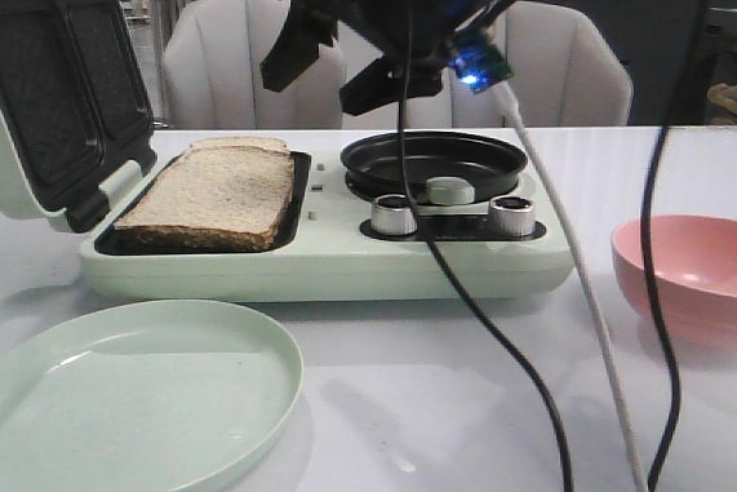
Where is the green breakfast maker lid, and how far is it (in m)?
(53, 82), 0.466 m
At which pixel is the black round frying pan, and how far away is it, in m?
(408, 160), 0.640 m
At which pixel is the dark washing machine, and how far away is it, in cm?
(701, 66), 25.5 cm
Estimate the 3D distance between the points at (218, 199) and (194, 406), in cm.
16.8
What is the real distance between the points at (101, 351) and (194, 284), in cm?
7.3
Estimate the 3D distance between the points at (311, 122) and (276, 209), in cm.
138.3
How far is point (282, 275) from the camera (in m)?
0.43
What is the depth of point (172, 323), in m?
0.43
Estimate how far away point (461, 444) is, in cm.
34.3
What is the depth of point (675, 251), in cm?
48.4
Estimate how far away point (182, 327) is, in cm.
43.4
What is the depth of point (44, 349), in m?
0.40
